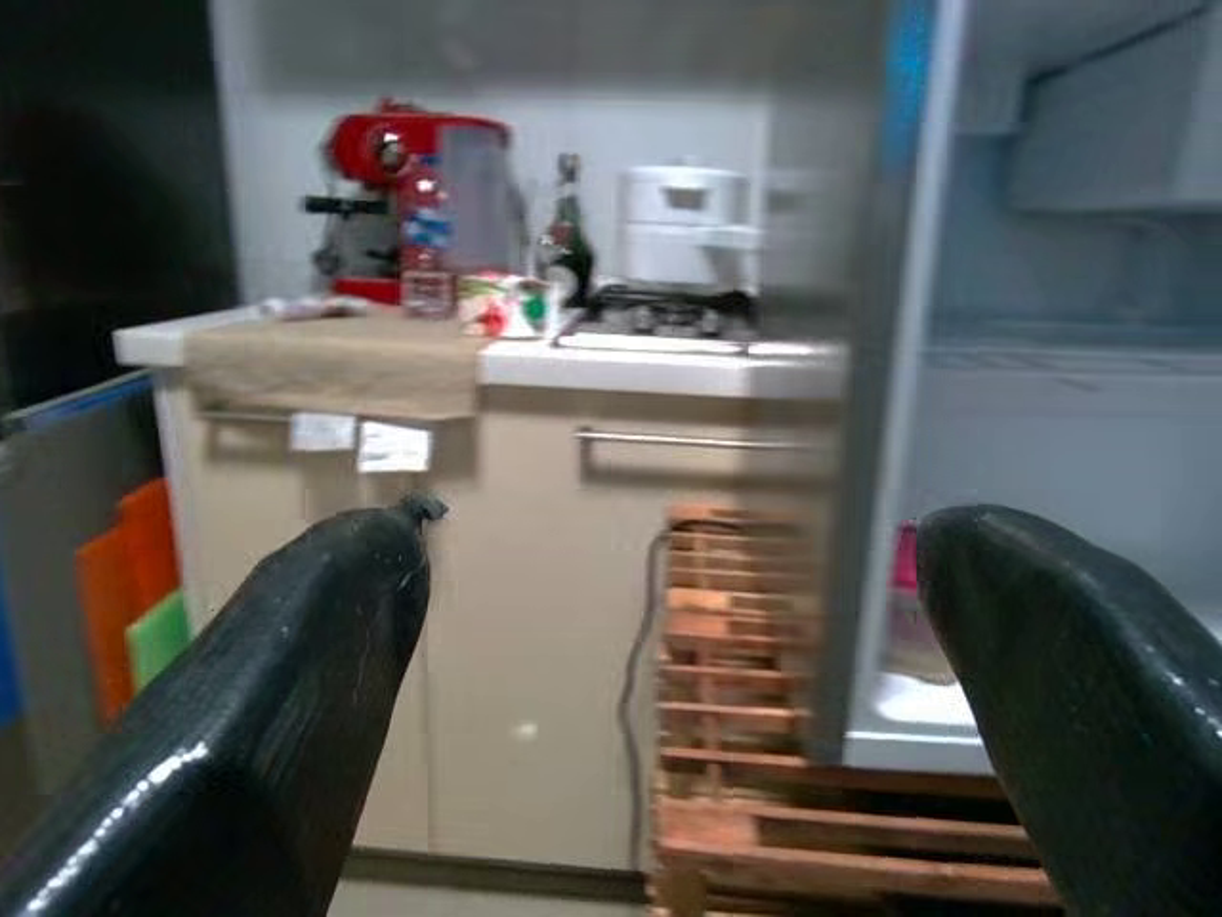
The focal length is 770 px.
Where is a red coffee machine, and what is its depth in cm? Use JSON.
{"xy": [375, 148], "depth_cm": 102.3}
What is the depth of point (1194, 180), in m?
0.420
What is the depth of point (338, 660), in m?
0.071
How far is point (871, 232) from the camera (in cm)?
35.7
